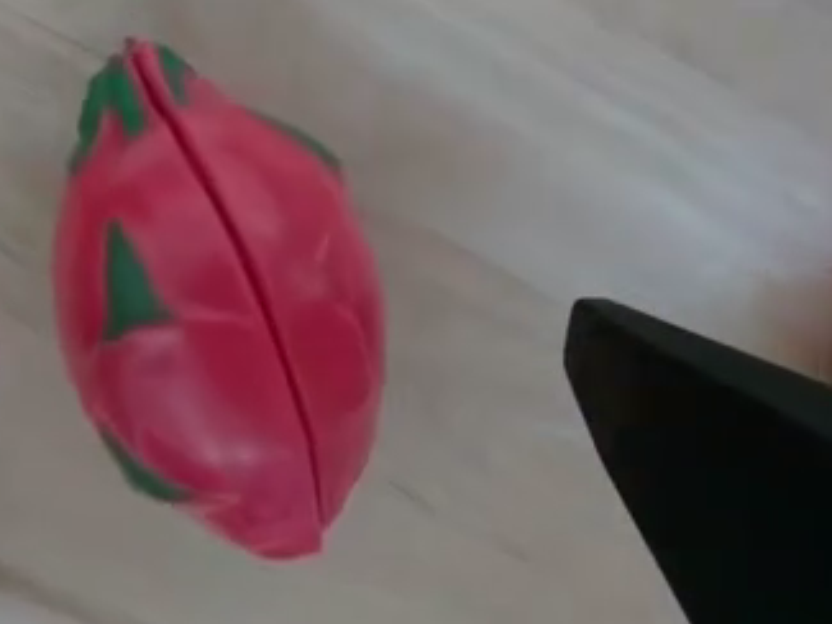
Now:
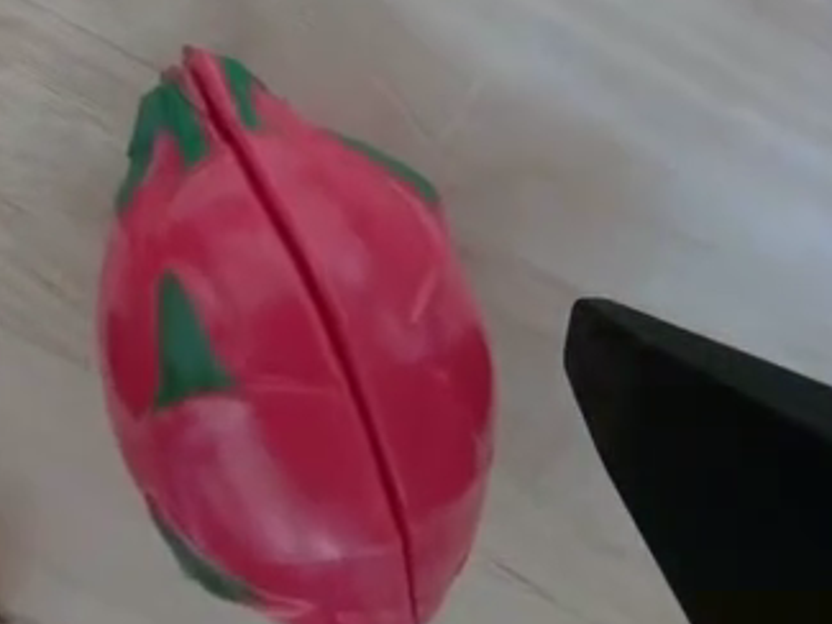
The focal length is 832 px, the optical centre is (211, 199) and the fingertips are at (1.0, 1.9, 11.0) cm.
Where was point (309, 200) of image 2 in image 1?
[232, 167]
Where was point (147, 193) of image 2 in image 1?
[94, 159]
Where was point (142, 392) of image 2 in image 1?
[91, 326]
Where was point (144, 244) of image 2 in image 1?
[93, 201]
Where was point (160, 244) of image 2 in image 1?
[106, 201]
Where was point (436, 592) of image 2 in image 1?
[339, 490]
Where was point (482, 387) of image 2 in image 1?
[374, 321]
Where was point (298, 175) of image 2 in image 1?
[222, 146]
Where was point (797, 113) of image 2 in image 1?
[635, 99]
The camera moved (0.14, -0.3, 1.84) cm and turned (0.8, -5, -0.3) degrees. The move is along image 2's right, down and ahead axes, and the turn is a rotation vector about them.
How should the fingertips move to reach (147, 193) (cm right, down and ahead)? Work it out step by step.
Same point in image 1: (94, 159)
Lens distortion: small
Corrected for the turn = (94, 159) rotated by (-0.8, 5, 0.3) degrees = (168, 171)
Shift in y = 171 - 193 = -22 px
Pixels from centre = 171 - 199 = -28 px
Depth = (focal length * move down - pixels from centre * move ahead) / shift = (832 * (-0.3) - (-28) * 1.84) / (-22) = (-249.6 - (-51.52)) / (-22) = -198.08 / (-22) = 9.0 cm
Right of the camera = (x - centre x) * depth / focal length = (147 - 211) * 9.0 / 832 = -0.7 cm
Down from the camera = (y - centre y) * depth / focal length = (193 - 199) * 9.0 / 832 = -0.1 cm
Offset = (right, down, depth) - fingertips = (-0.7, -0.1, 9.0) - (1.0, 1.9, 11.0) = (-1.7, -2.0, -2.0) cm
Is that point where the fingertips would close? no
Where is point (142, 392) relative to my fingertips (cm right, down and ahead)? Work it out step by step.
Same point in image 1: (91, 326)
Lens distortion: small
Corrected for the turn = (91, 326) rotated by (-0.8, 5, 0.3) degrees = (164, 336)
Shift in y = 336 - 392 = -56 px
Pixels from centre = 336 - 199 = 137 px
Depth = (focal length * move down - pixels from centre * move ahead) / shift = (832 * (-0.3) - 137 * 1.84) / (-56) = (-249.6 - 252.08) / (-56) = -501.68 / (-56) = 9.0 cm
Right of the camera = (x - centre x) * depth / focal length = (142 - 211) * 9.0 / 832 = -0.7 cm
Down from the camera = (y - centre y) * depth / focal length = (392 - 199) * 9.0 / 832 = 2.1 cm
Offset = (right, down, depth) - fingertips = (-0.7, 2.1, 9.0) - (1.0, 1.9, 11.0) = (-1.7, 0.2, -2.0) cm
Is that point where the fingertips would close? yes
